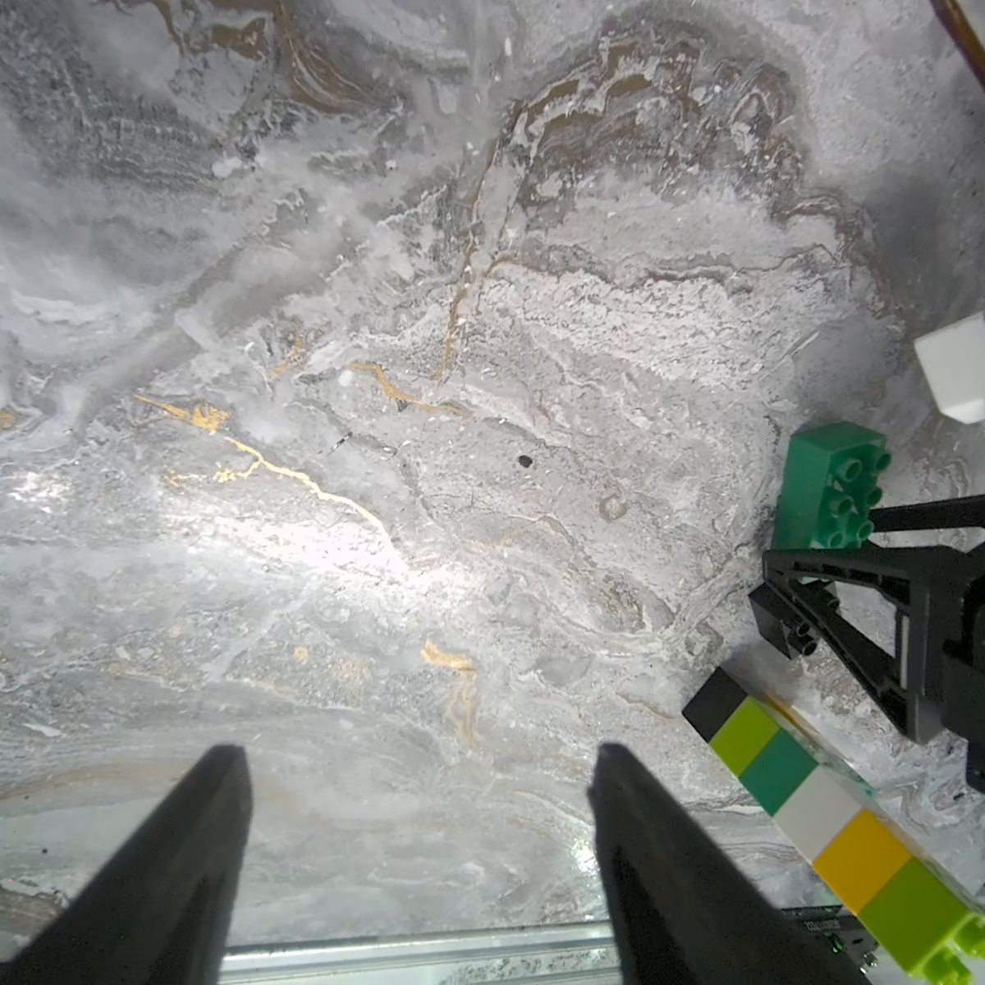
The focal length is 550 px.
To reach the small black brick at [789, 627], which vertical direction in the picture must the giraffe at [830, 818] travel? Up
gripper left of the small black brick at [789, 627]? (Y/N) Y
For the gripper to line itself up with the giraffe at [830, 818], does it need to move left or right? Right
